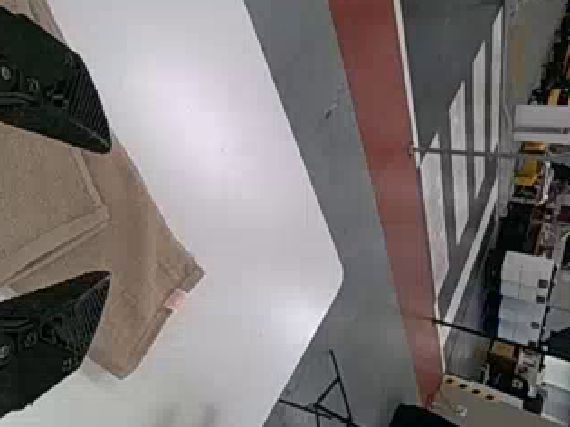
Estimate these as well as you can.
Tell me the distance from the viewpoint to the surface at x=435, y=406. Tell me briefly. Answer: Maybe 19.9 feet.
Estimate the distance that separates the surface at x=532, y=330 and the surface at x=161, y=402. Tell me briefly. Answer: Estimated: 31.5 feet.
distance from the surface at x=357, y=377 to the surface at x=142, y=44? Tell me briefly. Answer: About 11.7 feet, straight-line.
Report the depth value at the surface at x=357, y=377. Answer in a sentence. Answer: Its depth is about 11.4 feet.
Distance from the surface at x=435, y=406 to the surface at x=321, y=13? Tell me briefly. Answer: Around 19.5 feet.
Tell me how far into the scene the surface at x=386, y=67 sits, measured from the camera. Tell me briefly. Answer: Around 9.5 feet.
